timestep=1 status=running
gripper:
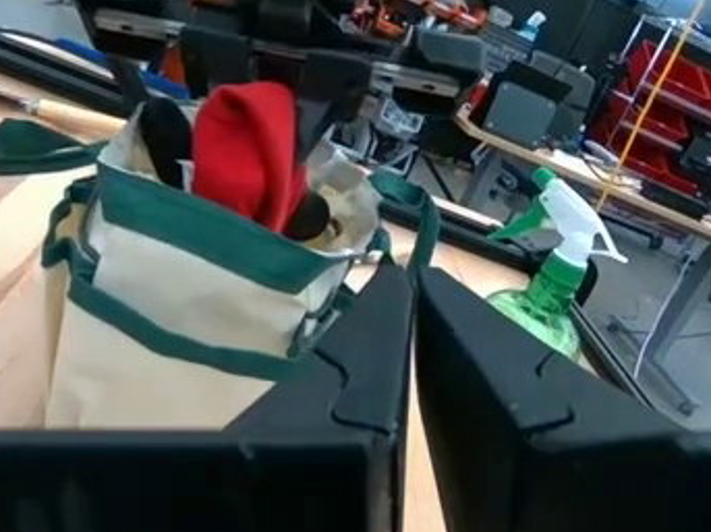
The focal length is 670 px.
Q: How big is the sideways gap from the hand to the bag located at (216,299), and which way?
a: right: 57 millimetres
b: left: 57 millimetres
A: b
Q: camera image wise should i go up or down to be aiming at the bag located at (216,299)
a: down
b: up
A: a
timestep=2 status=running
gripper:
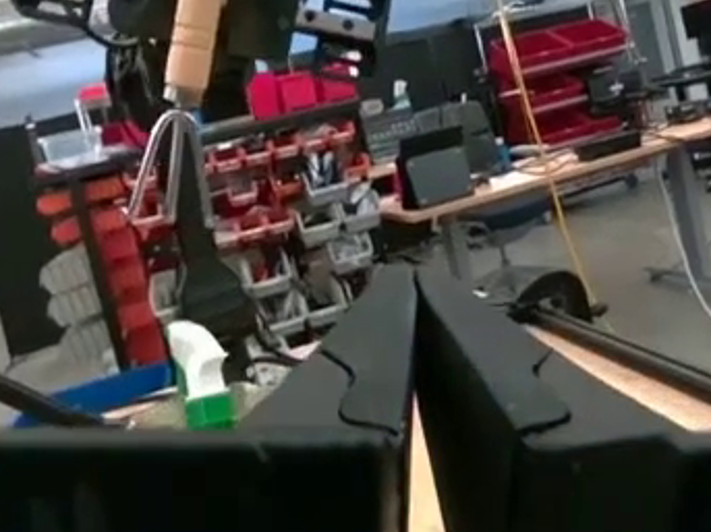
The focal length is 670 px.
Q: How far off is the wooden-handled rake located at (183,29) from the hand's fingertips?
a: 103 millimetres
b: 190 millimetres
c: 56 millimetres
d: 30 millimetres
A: b
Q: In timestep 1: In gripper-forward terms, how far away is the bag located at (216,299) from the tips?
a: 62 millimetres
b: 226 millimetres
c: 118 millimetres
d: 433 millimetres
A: c
